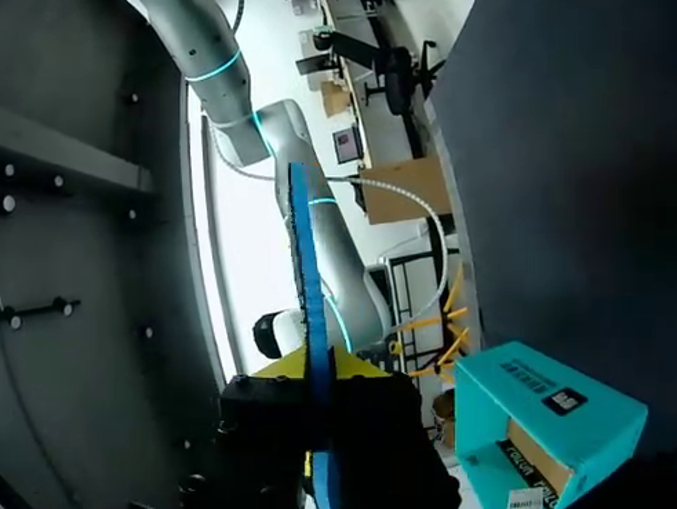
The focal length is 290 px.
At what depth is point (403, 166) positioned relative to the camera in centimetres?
217.7

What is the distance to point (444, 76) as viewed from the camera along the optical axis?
2.039ft

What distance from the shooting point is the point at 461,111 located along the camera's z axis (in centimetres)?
60.5

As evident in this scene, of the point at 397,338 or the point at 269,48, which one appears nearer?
the point at 397,338

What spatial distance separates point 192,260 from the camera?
273.2 centimetres

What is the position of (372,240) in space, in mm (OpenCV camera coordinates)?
(366, -144, 3082)

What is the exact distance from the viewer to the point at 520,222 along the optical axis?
48.3 centimetres

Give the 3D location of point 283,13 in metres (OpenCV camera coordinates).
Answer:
(-0.734, -3.427, 3.041)

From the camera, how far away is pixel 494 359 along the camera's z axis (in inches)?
19.49

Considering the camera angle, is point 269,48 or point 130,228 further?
point 269,48

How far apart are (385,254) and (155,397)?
3.016 meters

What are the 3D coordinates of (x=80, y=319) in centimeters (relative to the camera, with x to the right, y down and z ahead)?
(-215.6, 60.0, 169.6)

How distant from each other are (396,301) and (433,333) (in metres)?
0.961

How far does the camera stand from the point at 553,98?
294 millimetres

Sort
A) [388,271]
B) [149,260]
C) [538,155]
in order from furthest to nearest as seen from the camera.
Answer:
[149,260], [388,271], [538,155]

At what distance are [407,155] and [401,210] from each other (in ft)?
3.628

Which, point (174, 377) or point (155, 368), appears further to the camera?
point (174, 377)

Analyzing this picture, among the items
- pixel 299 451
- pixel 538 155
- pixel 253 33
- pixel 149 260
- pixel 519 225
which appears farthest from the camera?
pixel 253 33

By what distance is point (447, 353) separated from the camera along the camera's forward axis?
240.1 cm

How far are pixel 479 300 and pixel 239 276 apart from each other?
282.8 centimetres

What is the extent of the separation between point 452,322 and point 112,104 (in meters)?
4.150

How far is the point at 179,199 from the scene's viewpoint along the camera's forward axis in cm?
279.3

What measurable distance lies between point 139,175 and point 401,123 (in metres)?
2.939
